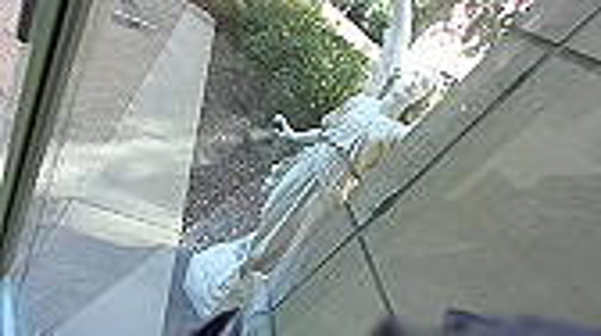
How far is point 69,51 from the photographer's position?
2.061 feet

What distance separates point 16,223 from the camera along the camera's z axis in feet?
3.281

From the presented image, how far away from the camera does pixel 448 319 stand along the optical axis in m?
0.268

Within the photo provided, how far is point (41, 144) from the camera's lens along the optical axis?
81.5 centimetres
